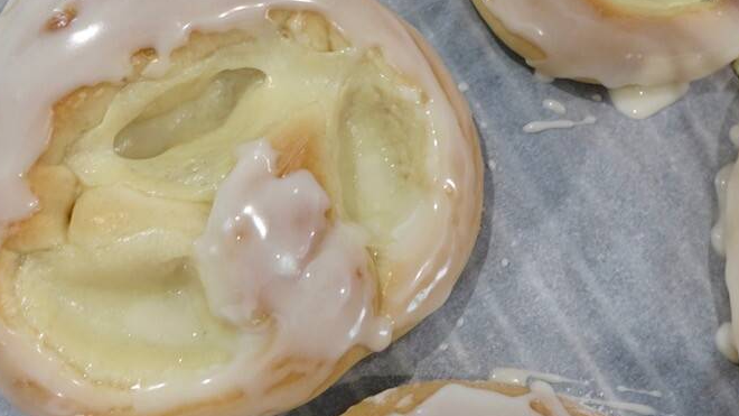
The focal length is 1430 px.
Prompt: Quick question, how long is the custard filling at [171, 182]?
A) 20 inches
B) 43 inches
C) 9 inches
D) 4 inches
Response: D

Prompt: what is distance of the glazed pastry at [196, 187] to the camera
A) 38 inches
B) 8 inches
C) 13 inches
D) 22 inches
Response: C

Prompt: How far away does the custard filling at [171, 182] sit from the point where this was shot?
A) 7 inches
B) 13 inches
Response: B

